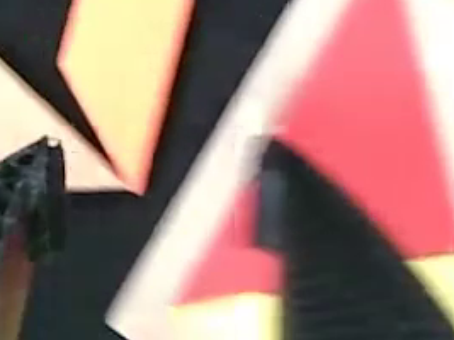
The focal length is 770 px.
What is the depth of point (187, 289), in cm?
19.4
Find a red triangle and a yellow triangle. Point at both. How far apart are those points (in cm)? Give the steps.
Red triangle: at (357, 114), depth ≈ 18.8 cm
Yellow triangle: at (14, 114), depth ≈ 19.6 cm
Offset in the image plane ≈ 8.5 cm
Depth offset = 19.6 - 18.8 = 0.8 cm
Distance = √(offset in the image plane² + depth offset²) = √(8.5² + 0.8²) = 8.5 cm
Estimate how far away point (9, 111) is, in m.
0.196
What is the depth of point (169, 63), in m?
0.192
